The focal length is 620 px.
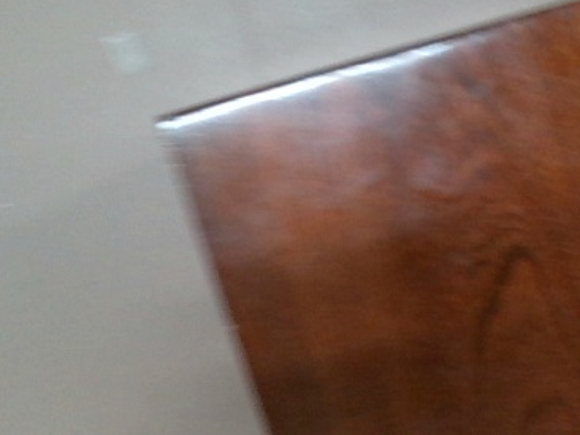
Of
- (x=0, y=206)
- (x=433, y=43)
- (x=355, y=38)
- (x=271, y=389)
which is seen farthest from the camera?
(x=0, y=206)

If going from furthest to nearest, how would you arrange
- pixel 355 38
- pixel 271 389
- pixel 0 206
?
pixel 0 206 → pixel 355 38 → pixel 271 389

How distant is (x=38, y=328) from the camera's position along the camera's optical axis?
1.820 ft

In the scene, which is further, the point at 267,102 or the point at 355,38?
the point at 355,38

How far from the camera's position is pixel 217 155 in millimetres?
318

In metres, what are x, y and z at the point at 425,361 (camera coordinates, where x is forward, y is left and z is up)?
(0.325, -0.074, -0.079)

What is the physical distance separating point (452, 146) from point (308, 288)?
10.5 centimetres

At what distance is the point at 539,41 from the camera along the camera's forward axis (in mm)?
302

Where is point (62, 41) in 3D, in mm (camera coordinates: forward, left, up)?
(525, 180, 140)

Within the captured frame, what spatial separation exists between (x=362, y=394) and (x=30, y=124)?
36.6 centimetres

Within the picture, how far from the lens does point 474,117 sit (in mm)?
308

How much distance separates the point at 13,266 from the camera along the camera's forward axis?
54.9cm

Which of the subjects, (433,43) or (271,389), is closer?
(433,43)

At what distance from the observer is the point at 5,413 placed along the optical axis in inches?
22.30

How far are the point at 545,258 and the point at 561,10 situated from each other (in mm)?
126

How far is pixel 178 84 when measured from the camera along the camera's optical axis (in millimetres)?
524

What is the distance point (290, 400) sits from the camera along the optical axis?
13.08 inches

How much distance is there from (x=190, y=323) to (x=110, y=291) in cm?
7.4

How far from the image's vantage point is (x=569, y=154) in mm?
307

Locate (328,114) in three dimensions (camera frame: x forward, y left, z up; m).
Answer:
(0.312, -0.020, 0.051)

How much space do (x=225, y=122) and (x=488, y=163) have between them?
0.135 m

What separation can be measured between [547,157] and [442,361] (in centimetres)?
12.2

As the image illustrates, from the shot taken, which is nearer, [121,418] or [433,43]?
[433,43]
